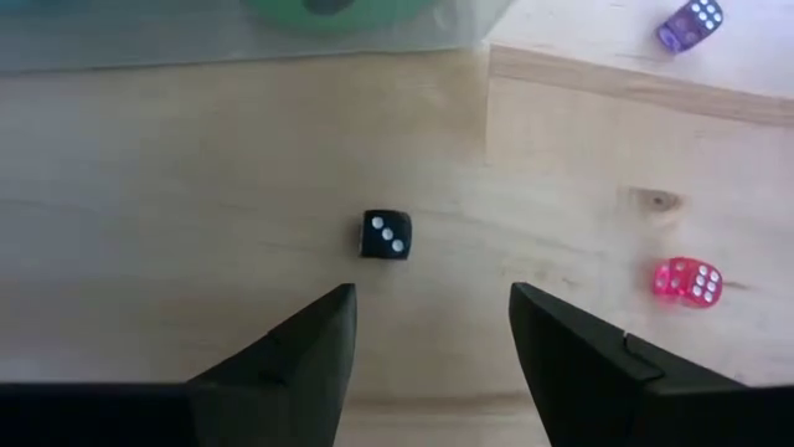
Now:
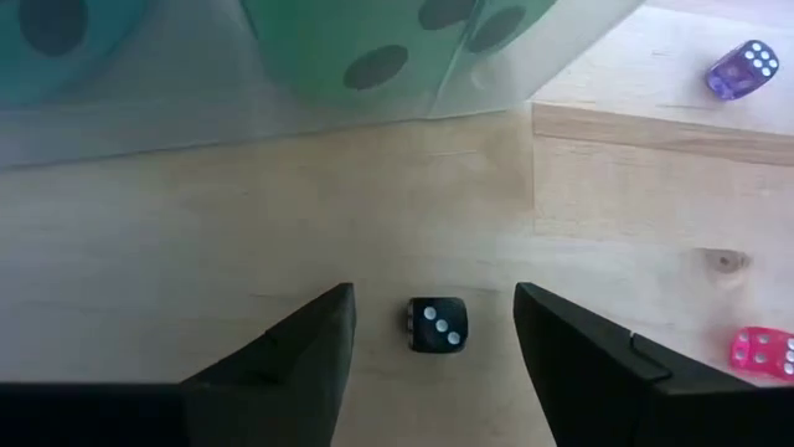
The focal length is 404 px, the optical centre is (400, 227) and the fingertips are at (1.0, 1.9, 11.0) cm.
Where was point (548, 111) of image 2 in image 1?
[506, 52]
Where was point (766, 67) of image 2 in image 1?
[710, 20]
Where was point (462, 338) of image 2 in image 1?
[405, 246]
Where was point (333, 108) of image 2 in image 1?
[298, 35]
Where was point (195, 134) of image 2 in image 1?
[169, 54]
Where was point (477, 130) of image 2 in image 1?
[436, 67]
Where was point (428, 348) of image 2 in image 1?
[375, 254]
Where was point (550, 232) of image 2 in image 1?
[499, 165]
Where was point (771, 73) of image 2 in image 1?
[714, 27]
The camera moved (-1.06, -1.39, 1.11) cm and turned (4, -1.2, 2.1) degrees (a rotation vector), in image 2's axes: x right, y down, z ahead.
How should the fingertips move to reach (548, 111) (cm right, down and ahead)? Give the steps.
In image 1: (506, 52)
Lens distortion: small
Corrected for the turn = (506, 52) rotated by (-4, 1.2, -2.1) degrees = (506, 80)
Shift in x = 506 - 548 = -42 px
Pixels from centre = 506 - 400 = 106 px
Depth = (focal length * move right - pixels from centre * move ahead) / shift = (404 * (-1.06) - 106 * 1.11) / (-42) = (-428.24 - 117.66) / (-42) = -545.9 / (-42) = 13.0 cm
Right of the camera = (x - centre x) * depth / focal length = (548 - 400) * 13.0 / 404 = 4.8 cm
Down from the camera = (y - centre y) * depth / focal length = (111 - 227) * 13.0 / 404 = -3.7 cm
Offset = (right, down, depth) - fingertips = (4.8, -3.7, 13.0) - (1.0, 1.9, 11.0) = (3.8, -5.6, 2.0) cm
Between the fingers? no
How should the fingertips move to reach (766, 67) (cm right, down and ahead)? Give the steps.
In image 1: (710, 20)
Lens distortion: small
Corrected for the turn = (710, 20) rotated by (-4, 1.2, -2.1) degrees = (706, 40)
Shift in x = 706 - 766 = -60 px
Pixels from centre = 706 - 400 = 306 px
Depth = (focal length * move right - pixels from centre * move ahead) / shift = (404 * (-1.06) - 306 * 1.11) / (-60) = (-428.24 - 339.66) / (-60) = -767.9 / (-60) = 12.8 cm
Right of the camera = (x - centre x) * depth / focal length = (766 - 400) * 12.8 / 404 = 11.6 cm
Down from the camera = (y - centre y) * depth / focal length = (67 - 227) * 12.8 / 404 = -5.1 cm
Offset = (right, down, depth) - fingertips = (11.6, -5.1, 12.8) - (1.0, 1.9, 11.0) = (10.6, -7.0, 1.8) cm
Between the fingers? no
